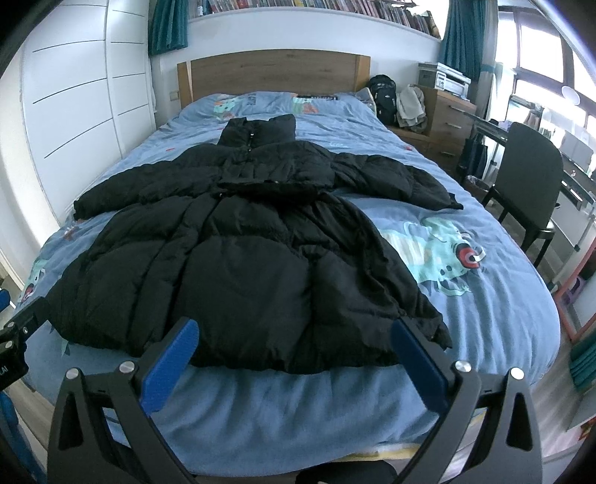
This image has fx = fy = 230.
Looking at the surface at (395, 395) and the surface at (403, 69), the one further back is the surface at (403, 69).
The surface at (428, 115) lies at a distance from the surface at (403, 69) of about 49.3 centimetres.
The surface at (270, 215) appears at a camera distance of 32.8 centimetres.
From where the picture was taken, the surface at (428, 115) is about 133.7 centimetres away.
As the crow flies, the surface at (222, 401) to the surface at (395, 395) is 19.0 centimetres.
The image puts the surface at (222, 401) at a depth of 20.2 centimetres.
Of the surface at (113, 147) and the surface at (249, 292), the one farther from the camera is the surface at (113, 147).
